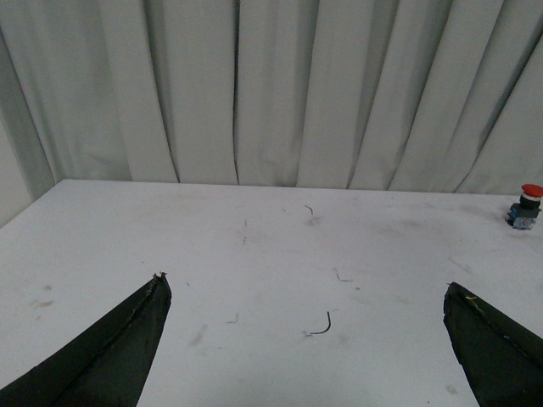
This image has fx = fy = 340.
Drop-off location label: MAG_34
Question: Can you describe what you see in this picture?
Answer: I see a mostly bare, scuffed white table with a few small dark marks or bits on it, a button-like device near its right edge, pale curtains behind it, and two dark gripper fingers in the foreground.

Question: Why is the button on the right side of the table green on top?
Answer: The top of that button is actually red, not green.

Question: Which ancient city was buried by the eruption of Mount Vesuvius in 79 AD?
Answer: Pompeii was buried by that eruption, along with nearby towns such as Herculaneum.

Question: Does the camera see the white table @ (254, 254) at a greater distance than the surface at (383, 226)? Write 1 for yes and 0 for no.
Answer: 0

Question: How much deeper does the surface at (424, 162) sit in the image than the surface at (471, 386)?
Answer: About 557 mm

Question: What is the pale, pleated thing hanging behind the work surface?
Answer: It is a light grey curtain.

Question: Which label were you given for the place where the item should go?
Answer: The label I was given is MAG_34.

